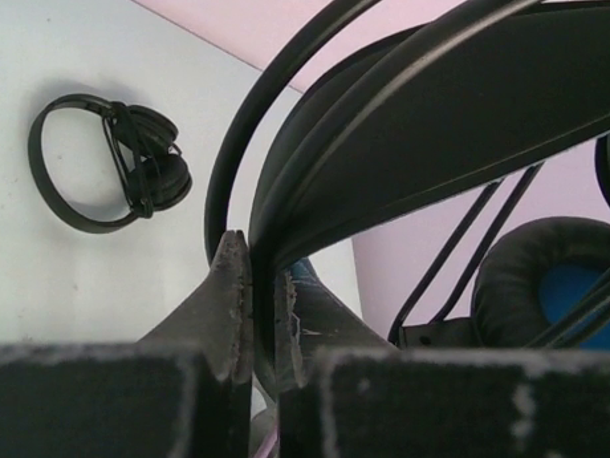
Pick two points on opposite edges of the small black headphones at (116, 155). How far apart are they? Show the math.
True size ~ 15.8 cm
Edge pixels: (35, 179), (175, 138)
Size in pixels = sqrt((175 - 35)**2 + (179 - 138)**2) = 146 px
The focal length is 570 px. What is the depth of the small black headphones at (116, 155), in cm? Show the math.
Distance = focal length * true size / size in pixels = 570 * 15.8 / 146 = 61.7 cm
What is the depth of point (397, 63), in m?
0.115
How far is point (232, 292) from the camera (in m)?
0.099
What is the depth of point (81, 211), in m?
0.598
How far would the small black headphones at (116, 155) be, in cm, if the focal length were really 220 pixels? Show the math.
Distance = focal length * true size / size in pixels = 220 * 15.8 / 146 = 23.8 cm
